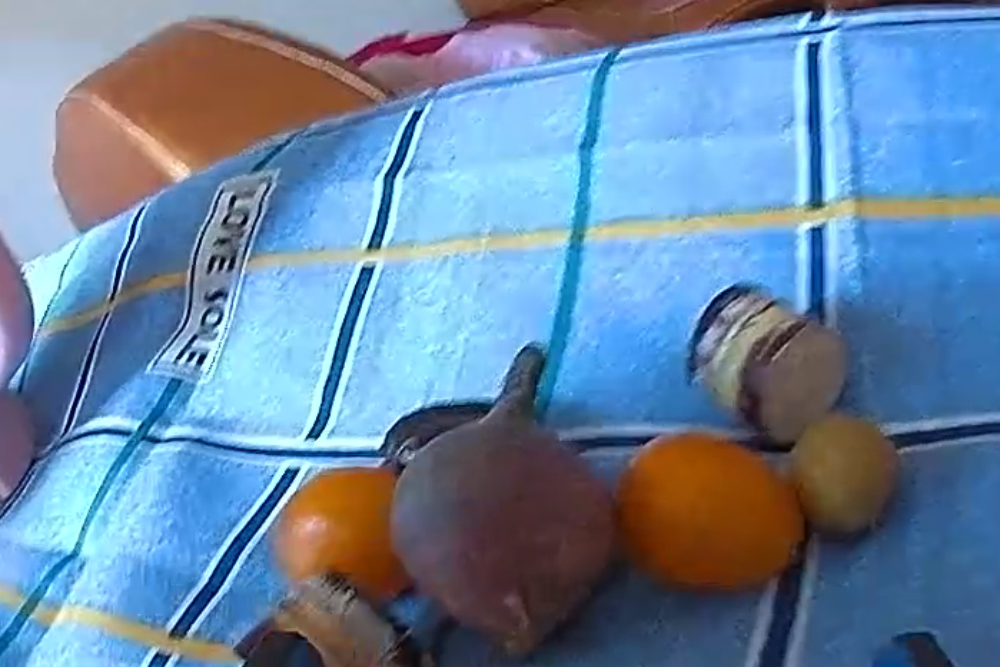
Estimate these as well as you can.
[request] Moving the small yellow-green fruit at [840, 465] only sideways to close the gap with the brown beet-like root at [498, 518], does it go left or right?
[reply] Left.
[request] Which way, right or left, would the brown beet-like root travel in the picture if someone kicked it straight at the small yellow-green fruit at [840, 465]?
[reply] Right.
[request] To shove the orange at [706, 511] toward the middle of the image, which side of it do you press on, right or left?
[reply] Right.
